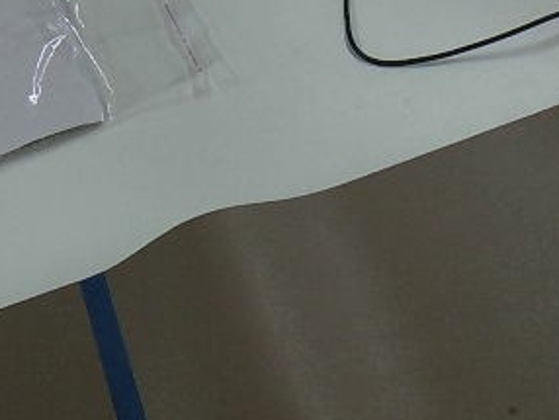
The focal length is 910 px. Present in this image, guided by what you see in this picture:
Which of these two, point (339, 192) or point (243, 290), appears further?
point (339, 192)

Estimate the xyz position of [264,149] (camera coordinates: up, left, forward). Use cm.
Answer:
(3.4, 0.8, 52.7)

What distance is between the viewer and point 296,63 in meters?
0.57

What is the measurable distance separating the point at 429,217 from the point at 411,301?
3.9cm

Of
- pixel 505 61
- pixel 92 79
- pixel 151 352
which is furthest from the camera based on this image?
pixel 92 79

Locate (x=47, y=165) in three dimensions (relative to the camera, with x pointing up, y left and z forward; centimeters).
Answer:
(2.6, 13.6, 54.5)

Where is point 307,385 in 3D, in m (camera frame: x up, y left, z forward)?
(-0.061, -0.010, 0.311)

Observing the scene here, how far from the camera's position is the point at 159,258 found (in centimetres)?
35.5

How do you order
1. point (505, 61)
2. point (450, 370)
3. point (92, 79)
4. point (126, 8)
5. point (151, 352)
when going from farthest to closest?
point (126, 8), point (92, 79), point (505, 61), point (151, 352), point (450, 370)

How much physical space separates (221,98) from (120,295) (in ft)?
0.77

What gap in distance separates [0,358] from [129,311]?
5.1 cm

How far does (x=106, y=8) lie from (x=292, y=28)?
0.425 ft

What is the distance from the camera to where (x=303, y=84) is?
1.821ft

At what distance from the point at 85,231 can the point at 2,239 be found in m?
0.05

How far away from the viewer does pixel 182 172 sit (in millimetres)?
526

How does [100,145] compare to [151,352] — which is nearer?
[151,352]

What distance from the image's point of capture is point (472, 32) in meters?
0.56

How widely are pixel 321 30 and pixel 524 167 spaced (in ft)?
0.83

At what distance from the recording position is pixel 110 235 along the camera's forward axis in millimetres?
505

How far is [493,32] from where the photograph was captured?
559 millimetres

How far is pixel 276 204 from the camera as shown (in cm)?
36.4

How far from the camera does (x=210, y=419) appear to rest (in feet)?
1.01

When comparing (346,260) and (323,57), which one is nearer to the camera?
(346,260)
